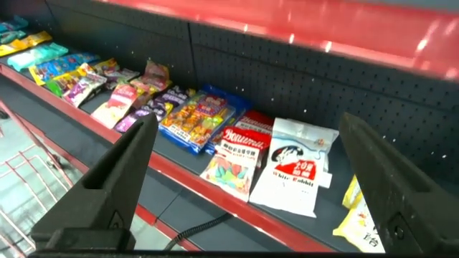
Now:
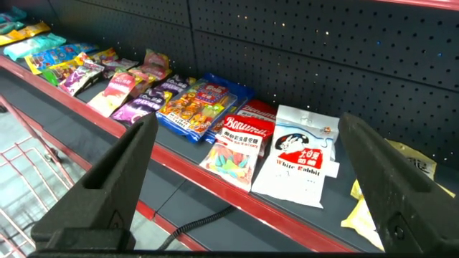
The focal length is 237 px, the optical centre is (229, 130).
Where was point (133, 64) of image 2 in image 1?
[134, 74]
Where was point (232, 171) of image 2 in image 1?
[231, 182]
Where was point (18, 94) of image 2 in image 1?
[19, 101]
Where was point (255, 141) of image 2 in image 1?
[253, 153]
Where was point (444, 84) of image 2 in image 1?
[428, 102]
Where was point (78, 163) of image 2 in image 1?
[80, 169]
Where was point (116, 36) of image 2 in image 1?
[117, 47]
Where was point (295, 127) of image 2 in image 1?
[290, 139]
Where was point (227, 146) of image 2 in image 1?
[226, 158]
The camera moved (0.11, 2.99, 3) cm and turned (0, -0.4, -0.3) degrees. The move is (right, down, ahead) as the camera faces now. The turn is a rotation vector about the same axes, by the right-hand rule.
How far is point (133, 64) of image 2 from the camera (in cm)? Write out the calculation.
Same point in image 1: (134, 74)
Lens distortion: small
With the camera's turn undone = (134, 74) rotated by (0, 0.4, 0.3) degrees = (136, 74)
Disparity in y = 74 − 64 = 10 px
Pixels from centre = 74 − 130 = -56 px
Depth = (focal length × move down − pixels from centre × move ahead) ÷ disparity = (237 × 2.99 − (-56) × 3) ÷ 10 = (708.63 − (-168)) ÷ 10 = 876.63 ÷ 10 = 87.7 cm
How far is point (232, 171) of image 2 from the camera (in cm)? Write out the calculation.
Same point in image 1: (231, 182)
Lens distortion: small
With the camera's turn undone = (231, 182) rotated by (0, 0.4, 0.3) degrees = (232, 182)
Disparity in y = 182 − 171 = 11 px
Pixels from centre = 182 − 130 = 52 px
Depth = (focal length × move down − pixels from centre × move ahead) ÷ disparity = (237 × 2.99 − 52 × 3) ÷ 11 = (708.63 − 156) ÷ 11 = 552.63 ÷ 11 = 50.2 cm
